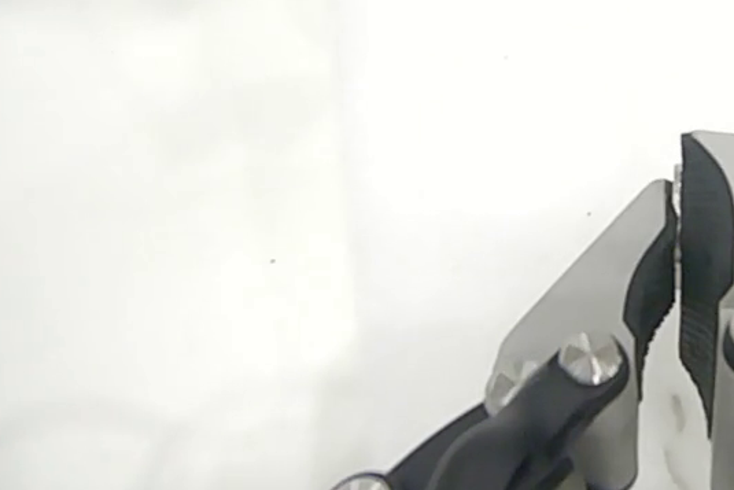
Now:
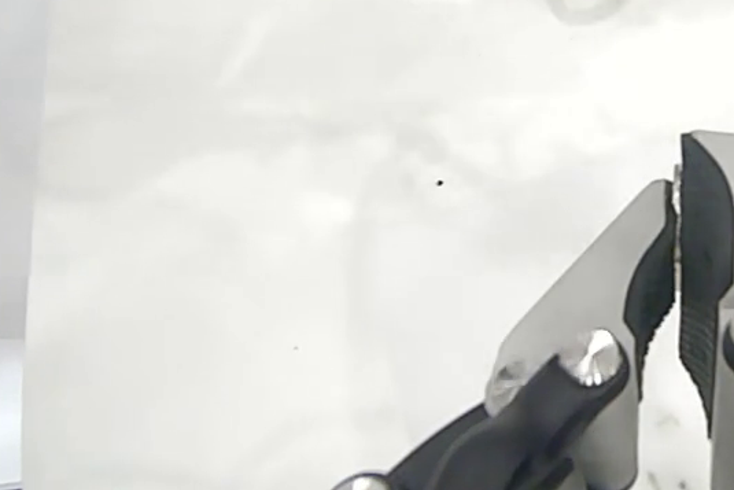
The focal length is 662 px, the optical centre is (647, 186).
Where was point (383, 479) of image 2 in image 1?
on the gripper
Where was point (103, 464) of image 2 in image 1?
[43, 390]
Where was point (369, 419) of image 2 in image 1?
[350, 378]
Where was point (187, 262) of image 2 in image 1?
[145, 155]
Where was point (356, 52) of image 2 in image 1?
out of view
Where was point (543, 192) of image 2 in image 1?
[588, 119]
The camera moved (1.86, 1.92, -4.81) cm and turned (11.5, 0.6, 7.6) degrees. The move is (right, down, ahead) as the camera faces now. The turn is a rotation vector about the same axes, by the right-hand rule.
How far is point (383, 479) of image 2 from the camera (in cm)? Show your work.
In image 1: it moves with the camera, so can't triangulate
Depth by eye ~ 7.3 cm
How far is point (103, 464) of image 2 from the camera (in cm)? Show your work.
In image 1: (43, 390)
Lens distortion: too large to triangulate
Depth by eye ~ 19.4 cm
